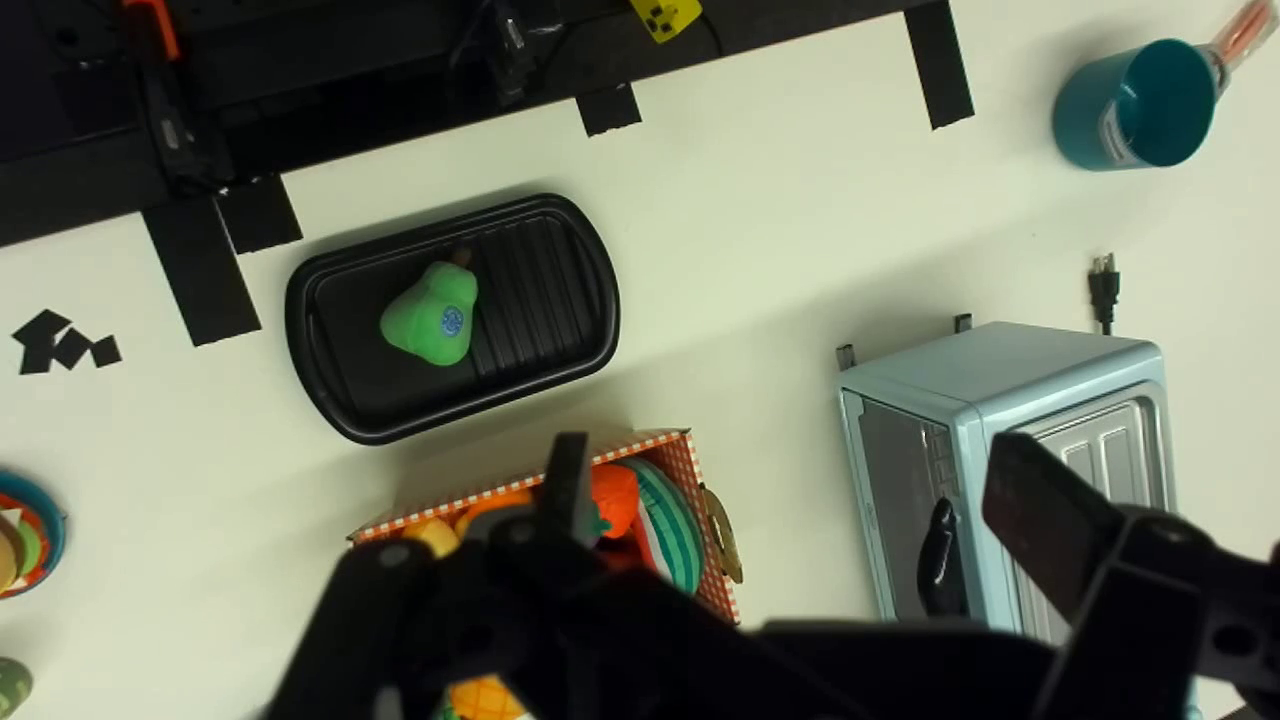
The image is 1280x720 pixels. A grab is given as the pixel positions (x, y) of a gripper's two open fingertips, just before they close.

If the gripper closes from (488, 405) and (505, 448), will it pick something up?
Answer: No

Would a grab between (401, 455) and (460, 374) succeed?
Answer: No

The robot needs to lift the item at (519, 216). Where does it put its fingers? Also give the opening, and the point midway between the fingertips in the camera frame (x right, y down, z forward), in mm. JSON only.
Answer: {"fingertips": [[468, 378], [484, 419]], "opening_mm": 38, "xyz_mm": [-141, 31, 622]}

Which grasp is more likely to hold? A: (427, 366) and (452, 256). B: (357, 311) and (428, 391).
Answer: A

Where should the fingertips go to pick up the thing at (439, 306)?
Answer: [[376, 298], [482, 330]]

